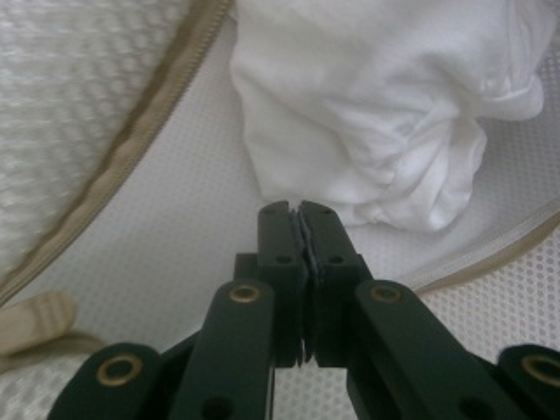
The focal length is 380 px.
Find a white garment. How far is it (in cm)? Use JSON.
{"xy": [401, 105], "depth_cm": 13.1}
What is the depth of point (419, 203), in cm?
16.0
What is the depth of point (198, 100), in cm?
20.3
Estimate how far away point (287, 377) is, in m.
0.143
